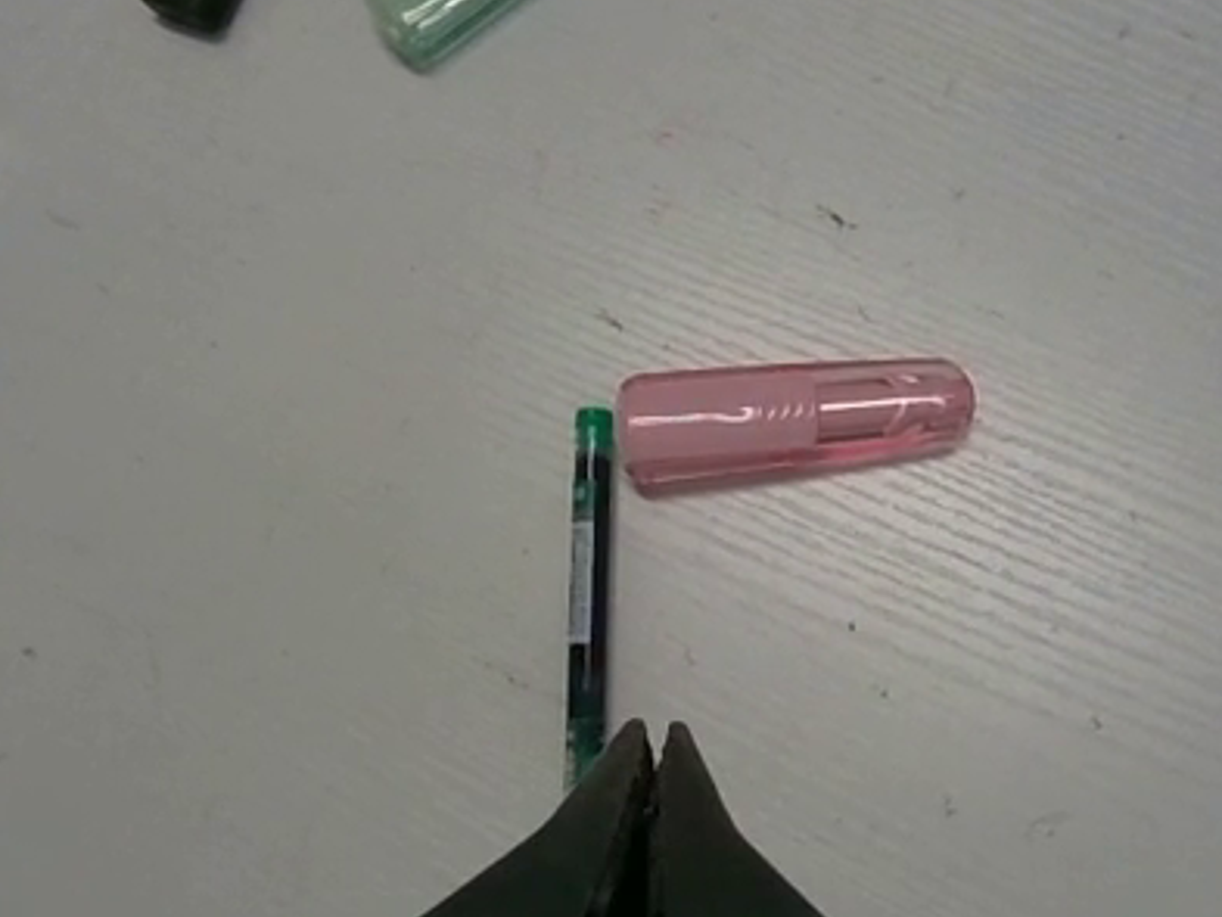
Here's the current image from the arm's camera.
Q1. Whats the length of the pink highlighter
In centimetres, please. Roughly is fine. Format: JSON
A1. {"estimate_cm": 8}

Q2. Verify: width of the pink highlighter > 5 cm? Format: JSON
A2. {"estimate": false}

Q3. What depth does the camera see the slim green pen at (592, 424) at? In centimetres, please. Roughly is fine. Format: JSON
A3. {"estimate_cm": 30}

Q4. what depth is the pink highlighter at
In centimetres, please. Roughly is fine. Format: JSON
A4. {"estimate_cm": 29}

